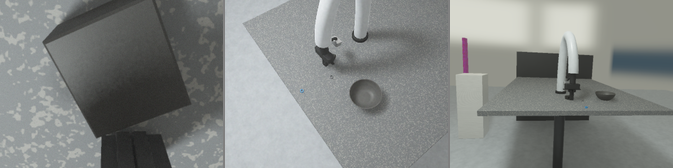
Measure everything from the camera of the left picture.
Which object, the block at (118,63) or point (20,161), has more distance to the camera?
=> point (20,161)
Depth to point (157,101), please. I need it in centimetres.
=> around 8 centimetres
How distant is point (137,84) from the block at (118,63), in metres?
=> around 0.01 metres
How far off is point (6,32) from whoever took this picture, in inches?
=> around 4 inches
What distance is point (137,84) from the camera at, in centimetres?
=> around 8 centimetres
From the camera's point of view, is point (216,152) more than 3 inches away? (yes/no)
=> yes
